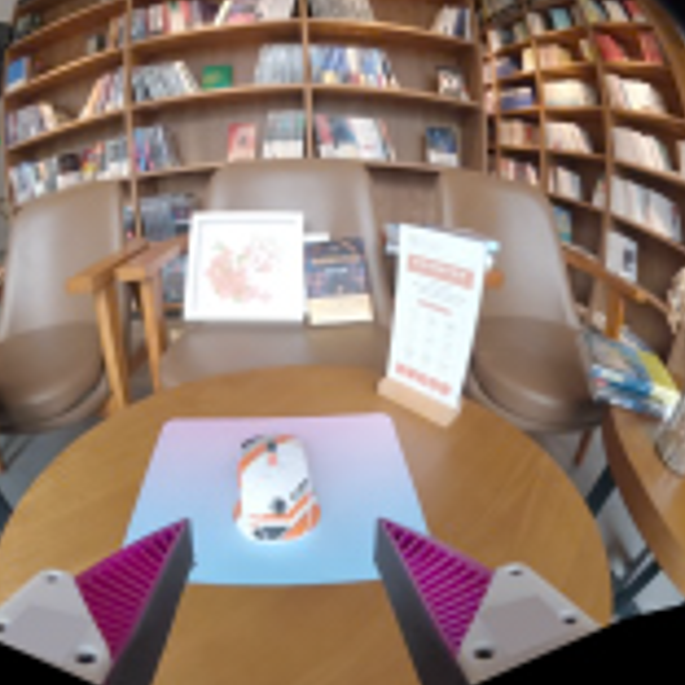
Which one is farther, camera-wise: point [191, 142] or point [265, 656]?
point [191, 142]

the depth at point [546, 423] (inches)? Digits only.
27.4

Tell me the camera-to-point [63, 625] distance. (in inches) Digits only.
2.1

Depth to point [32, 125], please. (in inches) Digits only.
51.0

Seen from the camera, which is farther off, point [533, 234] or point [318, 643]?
point [533, 234]

